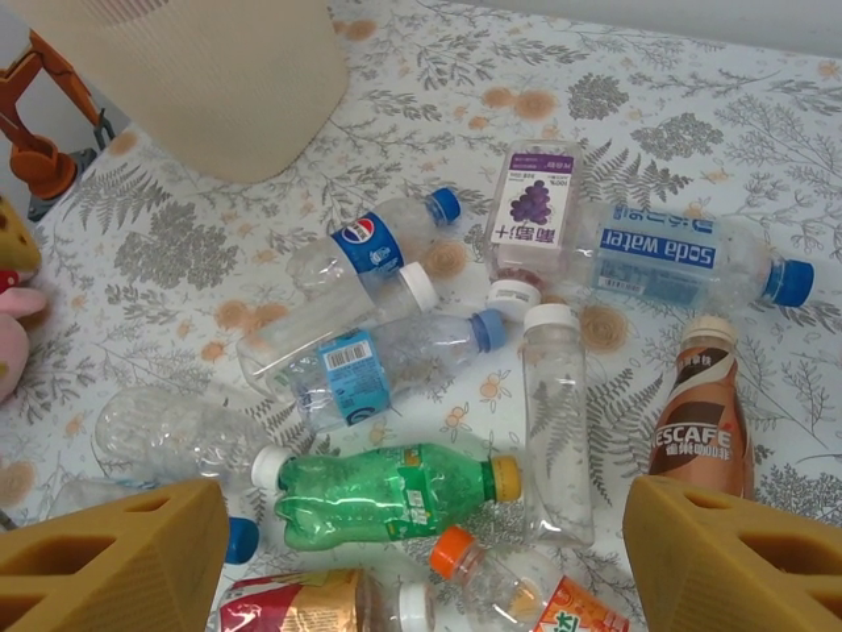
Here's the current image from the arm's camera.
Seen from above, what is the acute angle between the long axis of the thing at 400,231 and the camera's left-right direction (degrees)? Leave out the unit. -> 39
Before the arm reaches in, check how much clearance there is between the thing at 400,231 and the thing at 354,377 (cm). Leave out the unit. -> 5
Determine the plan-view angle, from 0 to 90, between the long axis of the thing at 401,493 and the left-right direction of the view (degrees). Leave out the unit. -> 4
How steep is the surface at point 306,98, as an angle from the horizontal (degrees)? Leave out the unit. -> 87
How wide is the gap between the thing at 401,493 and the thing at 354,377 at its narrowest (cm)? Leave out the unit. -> 2
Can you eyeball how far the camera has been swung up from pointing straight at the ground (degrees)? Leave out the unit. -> 29
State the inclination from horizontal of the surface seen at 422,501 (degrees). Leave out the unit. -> 28
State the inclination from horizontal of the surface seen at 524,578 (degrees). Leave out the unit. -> 46
